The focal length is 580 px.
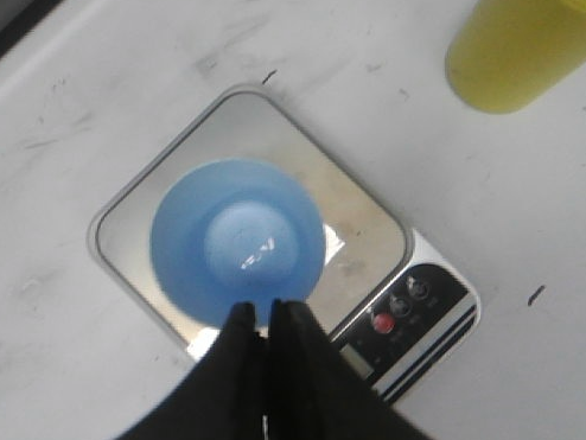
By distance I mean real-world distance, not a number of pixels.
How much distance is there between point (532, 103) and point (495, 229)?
8.1 cm

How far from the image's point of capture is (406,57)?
369 mm

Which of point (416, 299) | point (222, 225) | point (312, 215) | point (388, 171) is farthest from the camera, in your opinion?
point (388, 171)

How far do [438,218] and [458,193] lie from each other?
20mm

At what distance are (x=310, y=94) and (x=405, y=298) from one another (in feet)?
0.455

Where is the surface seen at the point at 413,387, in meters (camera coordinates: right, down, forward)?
(0.068, 0.095, 0.335)

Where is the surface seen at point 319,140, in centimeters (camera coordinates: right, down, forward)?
(1.7, -5.0, 36.3)

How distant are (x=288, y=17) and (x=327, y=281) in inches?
6.84

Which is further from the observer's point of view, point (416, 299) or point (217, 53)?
point (217, 53)

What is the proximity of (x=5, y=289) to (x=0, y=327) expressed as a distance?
0.92 inches

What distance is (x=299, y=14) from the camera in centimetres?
37.3

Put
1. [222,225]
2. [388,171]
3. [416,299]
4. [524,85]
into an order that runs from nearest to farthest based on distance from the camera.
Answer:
[222,225] → [524,85] → [416,299] → [388,171]

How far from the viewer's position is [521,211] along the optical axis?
0.357 m

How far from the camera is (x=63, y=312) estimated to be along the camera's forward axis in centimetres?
35.7

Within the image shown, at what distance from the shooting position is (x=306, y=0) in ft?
1.228

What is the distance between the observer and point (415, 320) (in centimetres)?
33.4

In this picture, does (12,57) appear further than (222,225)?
Yes

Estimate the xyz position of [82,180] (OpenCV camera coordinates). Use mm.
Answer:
(-133, -25, 364)

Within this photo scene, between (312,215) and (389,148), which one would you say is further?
(389,148)

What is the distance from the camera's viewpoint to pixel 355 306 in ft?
1.050

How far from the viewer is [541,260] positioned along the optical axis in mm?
354

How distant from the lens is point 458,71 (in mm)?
344

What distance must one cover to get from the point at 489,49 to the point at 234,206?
0.152m
